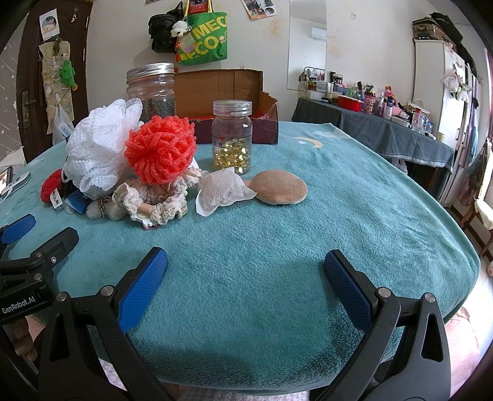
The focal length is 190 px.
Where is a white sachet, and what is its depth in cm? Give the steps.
Location: (223, 191)
Opposite edges: (195, 199), (243, 180)
Size in pixels = √((243 − 195)² + (199 − 180)²) = 52 px
Real size ≈ 4.4 cm
Distance = focal length × real size ÷ size in pixels = 190 × 4.4 ÷ 52 = 16.1 cm
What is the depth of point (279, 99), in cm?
127.5
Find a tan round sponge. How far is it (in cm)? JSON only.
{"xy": [279, 191], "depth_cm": 16.2}
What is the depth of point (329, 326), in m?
0.072
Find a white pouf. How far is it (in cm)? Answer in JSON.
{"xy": [98, 151], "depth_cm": 10.7}
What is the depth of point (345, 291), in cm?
7.5
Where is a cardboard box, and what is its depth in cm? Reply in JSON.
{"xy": [222, 92], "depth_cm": 47.4}
